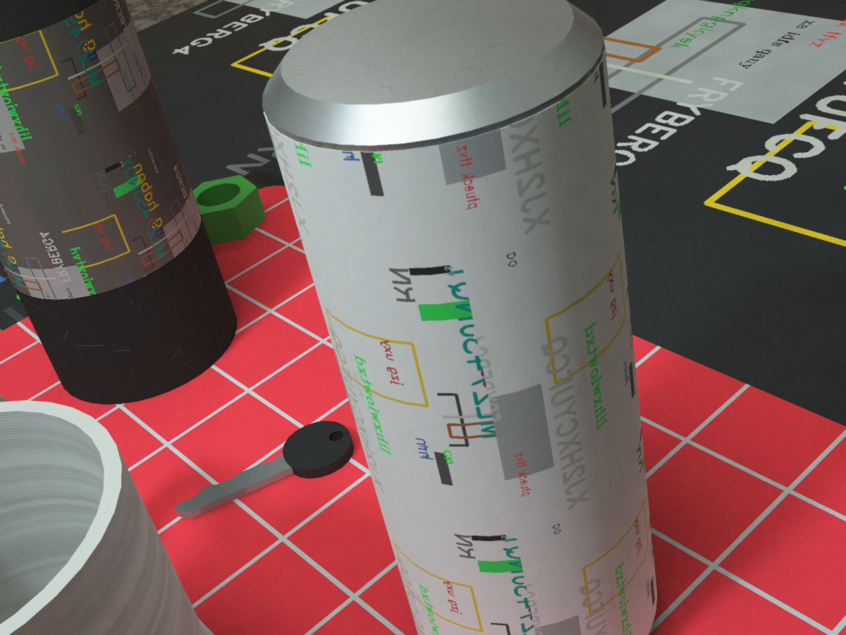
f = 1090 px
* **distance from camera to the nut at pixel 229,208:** 15.6 inches
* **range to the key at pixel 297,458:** 11.5 inches
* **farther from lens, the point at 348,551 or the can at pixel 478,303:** The point at 348,551
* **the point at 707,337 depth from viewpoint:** 12.1 inches
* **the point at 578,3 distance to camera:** 21.0 inches
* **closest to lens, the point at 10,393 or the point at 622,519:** The point at 622,519
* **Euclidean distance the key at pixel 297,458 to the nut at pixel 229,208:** 5.3 inches
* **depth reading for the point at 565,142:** 6.0 inches
